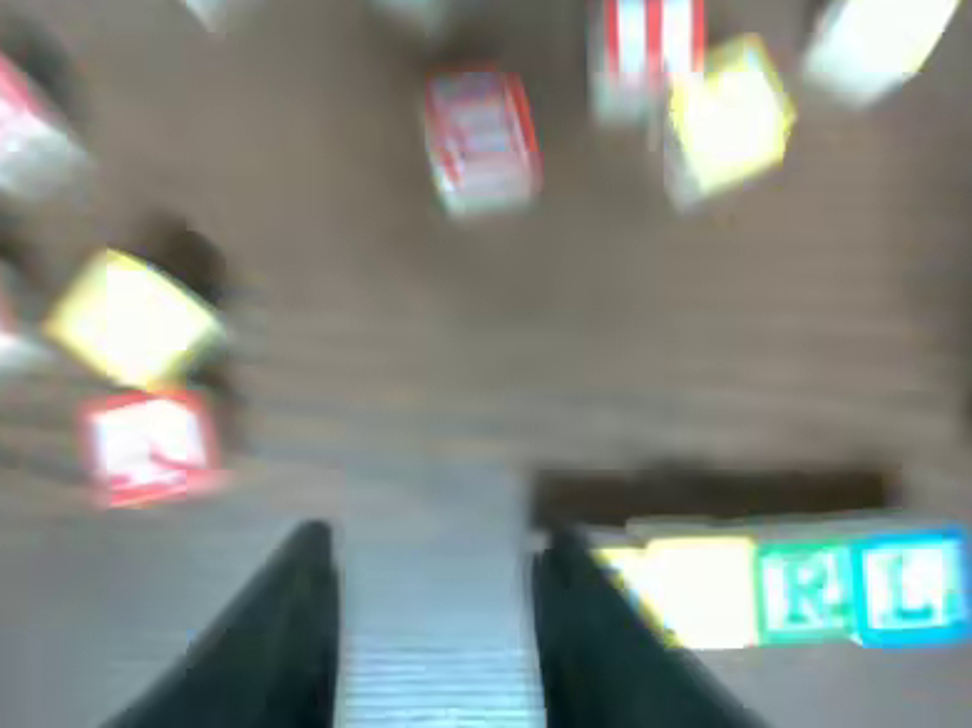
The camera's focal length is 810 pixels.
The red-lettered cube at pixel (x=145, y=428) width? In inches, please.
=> 1.4
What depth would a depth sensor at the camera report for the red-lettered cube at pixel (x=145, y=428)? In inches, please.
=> 9.1
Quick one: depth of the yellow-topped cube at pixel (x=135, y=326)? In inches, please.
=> 9.2
